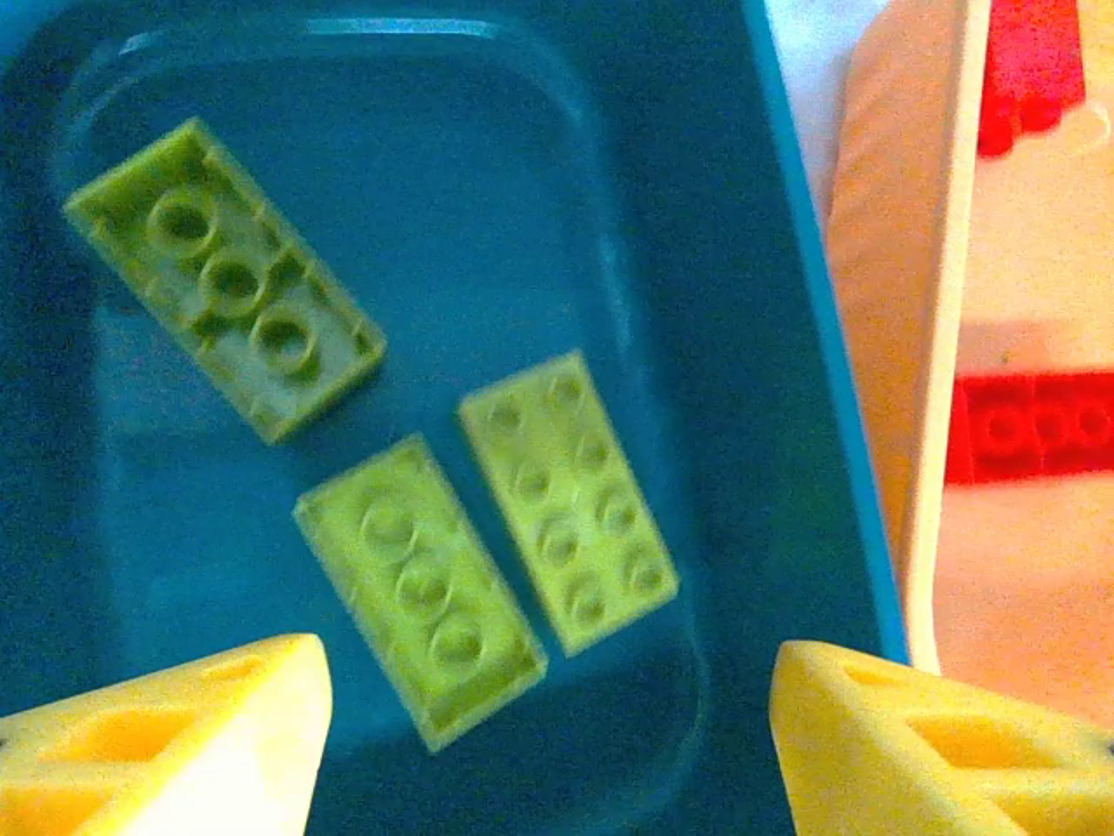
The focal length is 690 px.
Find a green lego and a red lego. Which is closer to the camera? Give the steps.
Green lego: pixel (392, 539), depth ≈ 15.6 cm
Red lego: pixel (1019, 425), depth ≈ 19.2 cm
Comparison: 15.6 < 19.2
Closer: green lego
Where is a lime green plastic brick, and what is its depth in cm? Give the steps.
Location: (176, 218)
Endpoints: (127, 161), (336, 399)
Apparent span = √((336 − 127)² + (399 − 161)²) = 317 px
Actual span ≈ 6.4 cm
Depth = focal length × actual span / apparent span = 690 × 6.4 / 317 = 13.9 cm
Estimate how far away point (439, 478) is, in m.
0.158
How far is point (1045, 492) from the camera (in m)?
0.217
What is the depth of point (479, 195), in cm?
18.2
